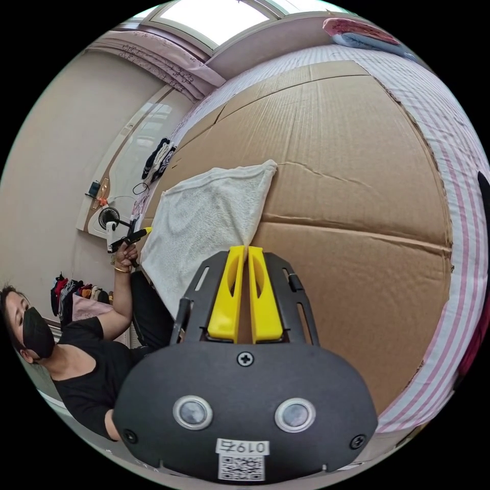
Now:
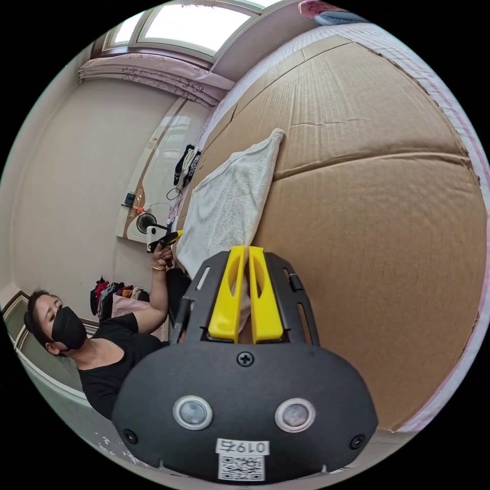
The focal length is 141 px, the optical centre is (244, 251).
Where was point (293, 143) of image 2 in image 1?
[286, 185]
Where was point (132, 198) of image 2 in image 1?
[97, 187]
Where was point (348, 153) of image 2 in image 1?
[342, 221]
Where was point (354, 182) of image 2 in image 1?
[341, 254]
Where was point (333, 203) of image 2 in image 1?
[317, 268]
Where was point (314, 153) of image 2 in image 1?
[307, 208]
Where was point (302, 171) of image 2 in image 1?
[292, 222]
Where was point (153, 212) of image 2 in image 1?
[116, 205]
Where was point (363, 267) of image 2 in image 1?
[333, 327]
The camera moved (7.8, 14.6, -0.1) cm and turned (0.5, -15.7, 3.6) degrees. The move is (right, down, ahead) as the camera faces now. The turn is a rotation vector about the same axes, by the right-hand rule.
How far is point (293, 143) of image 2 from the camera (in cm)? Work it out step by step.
Same point in image 1: (286, 185)
Lens distortion: too large to triangulate
Depth by eye ≈ 41.1 cm
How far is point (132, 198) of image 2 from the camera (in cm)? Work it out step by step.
Same point in image 1: (97, 187)
Lens distortion: too large to triangulate
Depth by eye ≈ 301.9 cm
